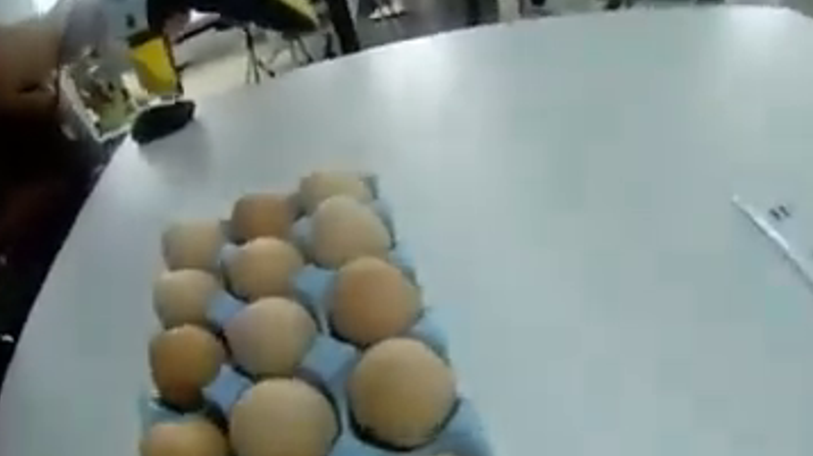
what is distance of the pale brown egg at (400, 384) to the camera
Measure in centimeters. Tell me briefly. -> The pale brown egg at (400, 384) sits 16.2 centimeters from the camera.
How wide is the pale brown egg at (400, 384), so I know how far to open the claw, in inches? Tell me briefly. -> The breadth of the pale brown egg at (400, 384) is about 1.5 inches.
